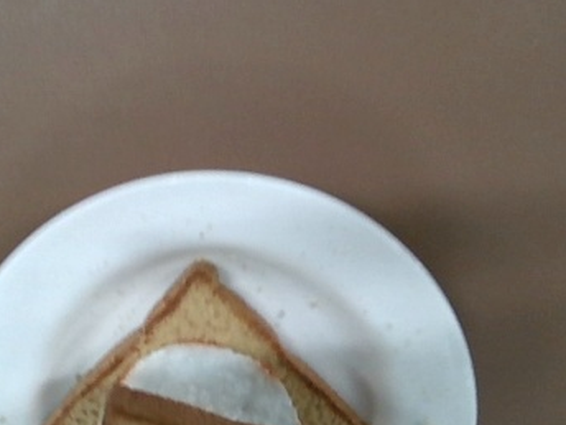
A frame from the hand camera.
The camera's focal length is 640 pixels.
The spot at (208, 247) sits 26.8 centimeters from the camera.
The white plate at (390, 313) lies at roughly 27.3 centimeters from the camera.
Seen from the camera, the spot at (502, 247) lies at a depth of 29.9 centimeters.
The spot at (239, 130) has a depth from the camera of 27.9 centimeters.
